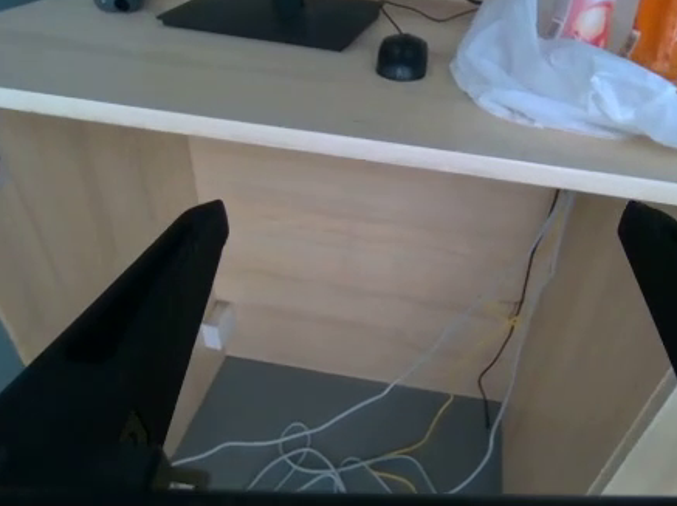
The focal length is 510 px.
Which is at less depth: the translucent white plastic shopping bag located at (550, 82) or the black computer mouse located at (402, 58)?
That would be the translucent white plastic shopping bag.
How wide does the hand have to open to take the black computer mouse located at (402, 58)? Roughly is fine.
Something like 5cm.
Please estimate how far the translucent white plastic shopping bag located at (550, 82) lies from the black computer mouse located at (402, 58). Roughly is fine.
I'd say 16cm.
